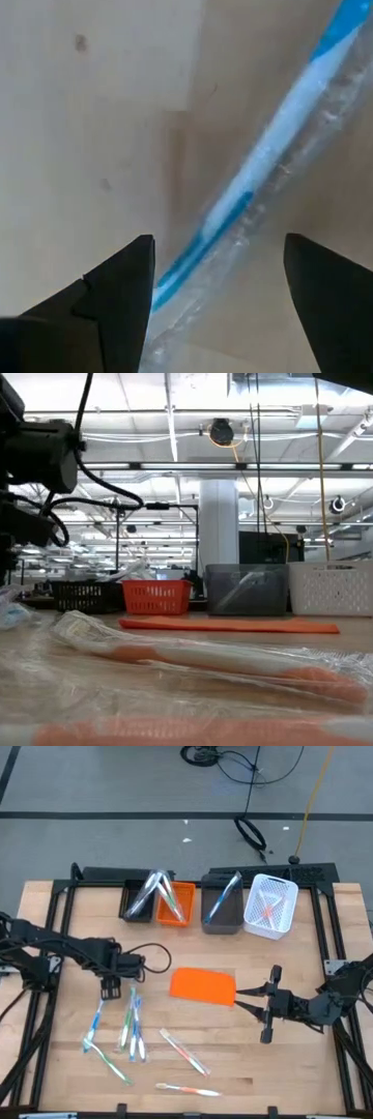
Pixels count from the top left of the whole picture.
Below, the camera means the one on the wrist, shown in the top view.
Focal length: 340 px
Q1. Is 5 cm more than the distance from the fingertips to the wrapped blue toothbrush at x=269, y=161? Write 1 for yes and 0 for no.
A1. 1

